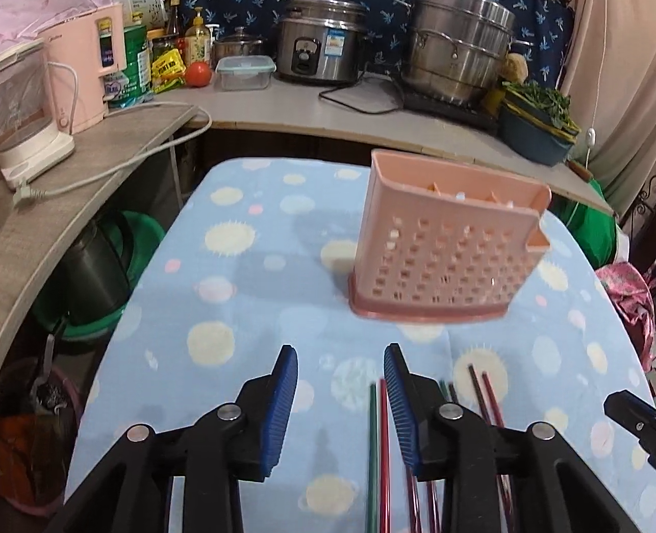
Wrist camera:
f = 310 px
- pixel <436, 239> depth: 9.2 inches
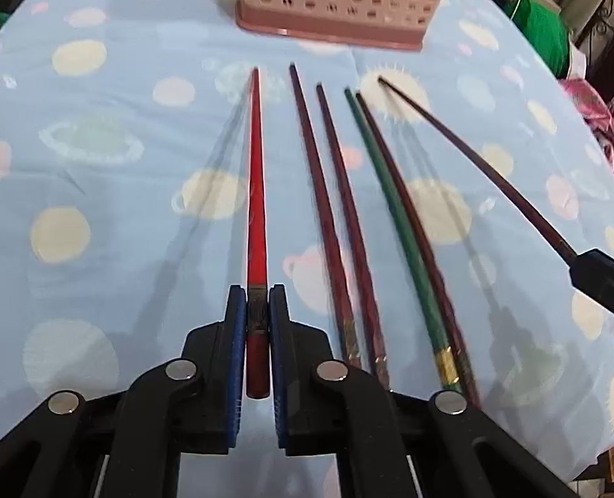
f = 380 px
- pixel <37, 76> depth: 8.3 inches
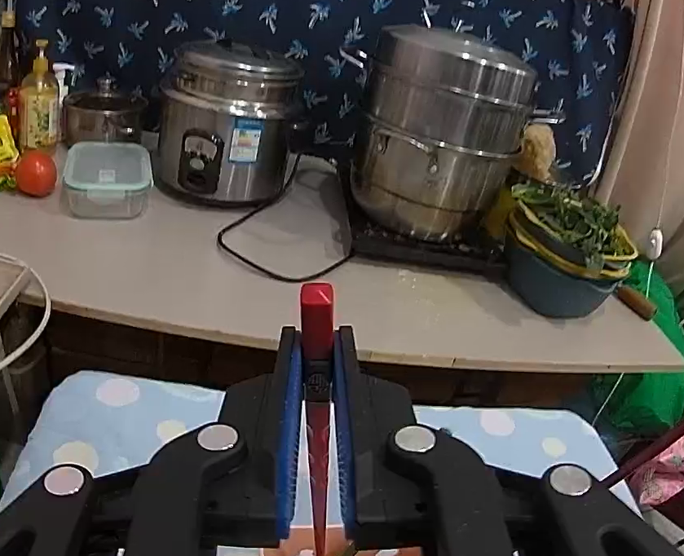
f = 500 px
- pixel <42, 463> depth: 16.0 inches
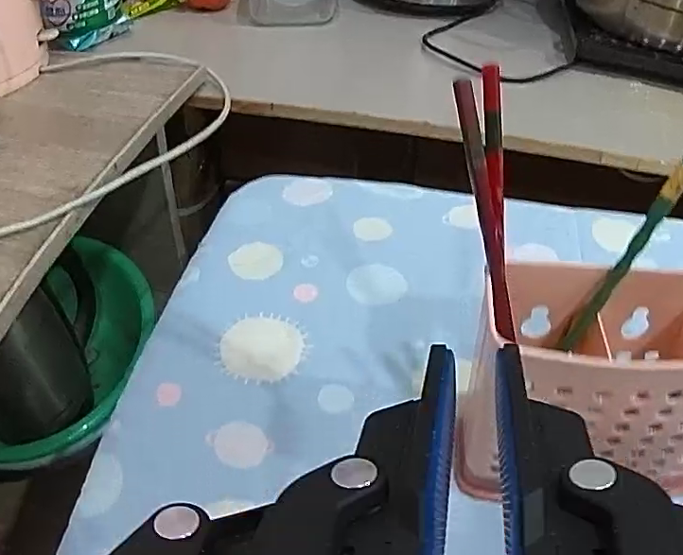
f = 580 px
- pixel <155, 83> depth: 22.7 inches
